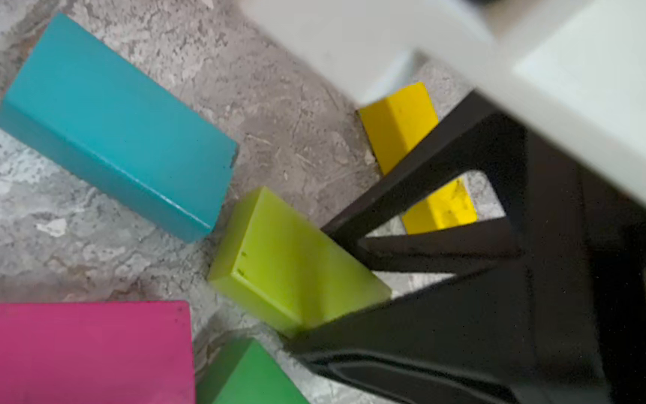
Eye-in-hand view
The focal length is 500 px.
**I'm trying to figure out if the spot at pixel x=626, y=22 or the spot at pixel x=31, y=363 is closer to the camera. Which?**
the spot at pixel x=626, y=22

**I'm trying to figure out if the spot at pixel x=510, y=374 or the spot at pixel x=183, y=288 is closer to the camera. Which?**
the spot at pixel x=510, y=374

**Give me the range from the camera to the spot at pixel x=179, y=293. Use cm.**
~13.7 cm

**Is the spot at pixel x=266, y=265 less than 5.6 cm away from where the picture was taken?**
nope

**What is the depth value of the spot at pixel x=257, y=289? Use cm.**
~13.5 cm

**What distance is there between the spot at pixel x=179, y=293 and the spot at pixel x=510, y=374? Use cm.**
~8.5 cm

